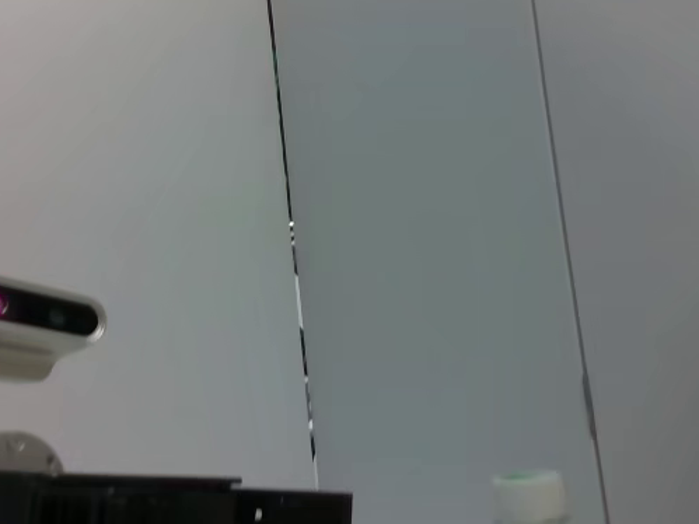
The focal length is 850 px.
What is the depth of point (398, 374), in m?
0.83
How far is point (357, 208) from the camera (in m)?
0.89
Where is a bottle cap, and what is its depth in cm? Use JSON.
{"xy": [531, 498], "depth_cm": 36.5}
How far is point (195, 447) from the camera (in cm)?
88.5
